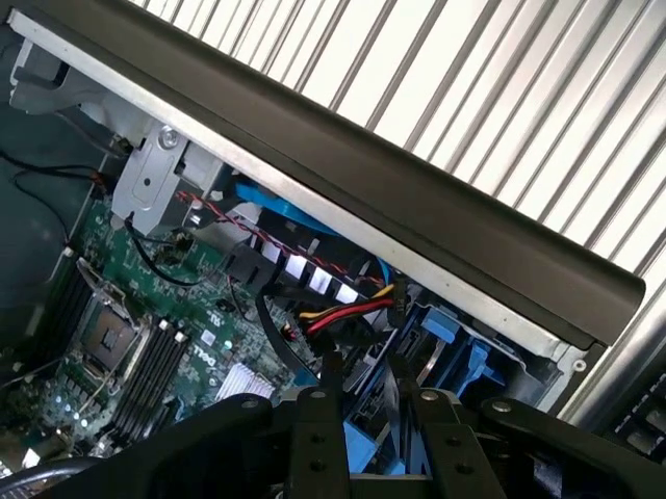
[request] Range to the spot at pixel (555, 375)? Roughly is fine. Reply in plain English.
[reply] The camera is 177 millimetres from the spot at pixel (555, 375).
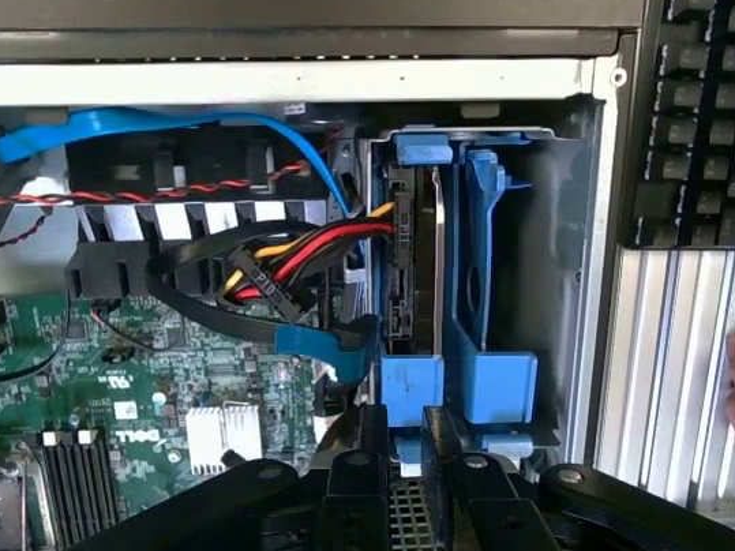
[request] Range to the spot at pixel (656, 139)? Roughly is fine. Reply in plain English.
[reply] The camera is 298 millimetres from the spot at pixel (656, 139).
